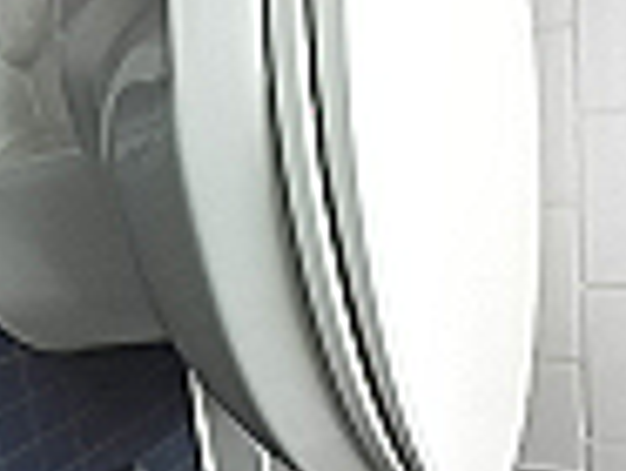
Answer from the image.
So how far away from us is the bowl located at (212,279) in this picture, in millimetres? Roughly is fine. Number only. 311
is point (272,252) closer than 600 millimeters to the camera yes
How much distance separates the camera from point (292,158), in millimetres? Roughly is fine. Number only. 281
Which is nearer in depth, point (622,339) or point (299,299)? point (299,299)
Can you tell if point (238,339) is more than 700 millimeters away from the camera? no
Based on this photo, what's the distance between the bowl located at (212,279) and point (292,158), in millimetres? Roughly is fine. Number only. 79
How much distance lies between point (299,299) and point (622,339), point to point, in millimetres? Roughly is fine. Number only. 466
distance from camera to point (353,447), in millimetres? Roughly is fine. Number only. 365
